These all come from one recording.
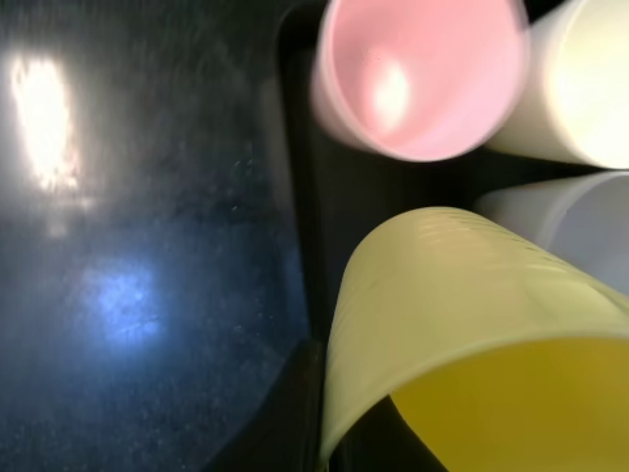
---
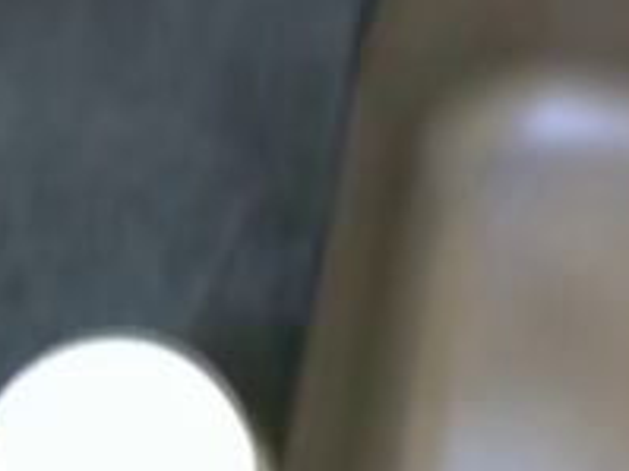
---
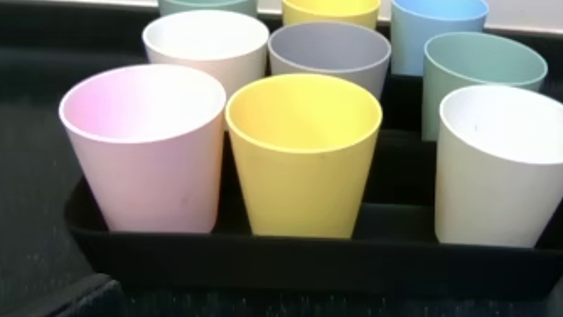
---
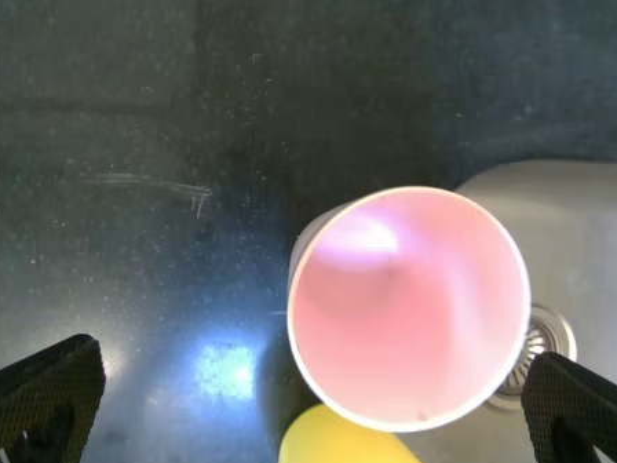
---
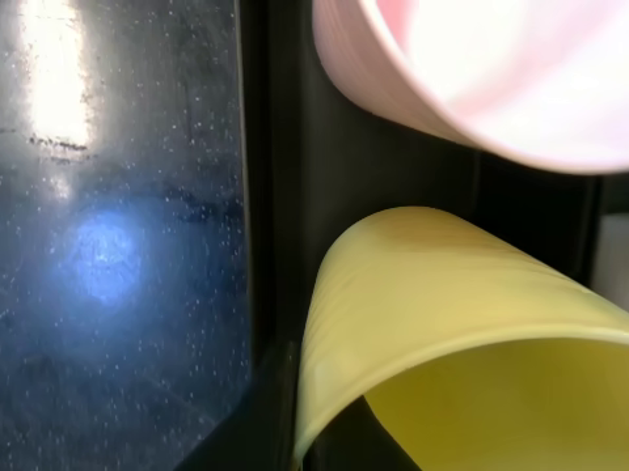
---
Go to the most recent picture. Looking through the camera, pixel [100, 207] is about 13.1 cm away.
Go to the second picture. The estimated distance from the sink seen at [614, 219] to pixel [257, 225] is 12.8 cm.
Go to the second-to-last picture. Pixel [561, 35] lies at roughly 23.4 cm from the camera.
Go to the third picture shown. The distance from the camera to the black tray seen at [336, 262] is 26.5 cm.
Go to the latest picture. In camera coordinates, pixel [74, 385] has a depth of 14.0 cm.
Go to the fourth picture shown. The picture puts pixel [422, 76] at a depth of 21.8 cm.
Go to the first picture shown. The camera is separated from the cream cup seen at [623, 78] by 19.4 cm.
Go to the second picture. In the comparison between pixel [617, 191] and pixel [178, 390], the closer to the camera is pixel [178, 390].
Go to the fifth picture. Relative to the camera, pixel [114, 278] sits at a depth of 13.6 cm.
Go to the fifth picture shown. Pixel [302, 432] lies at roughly 6.5 cm from the camera.
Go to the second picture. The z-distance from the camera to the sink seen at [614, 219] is 37.1 cm.
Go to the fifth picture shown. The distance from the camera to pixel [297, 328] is 14.7 cm.
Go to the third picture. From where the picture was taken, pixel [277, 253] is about 26.5 cm away.
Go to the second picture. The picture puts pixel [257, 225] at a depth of 36.6 cm.
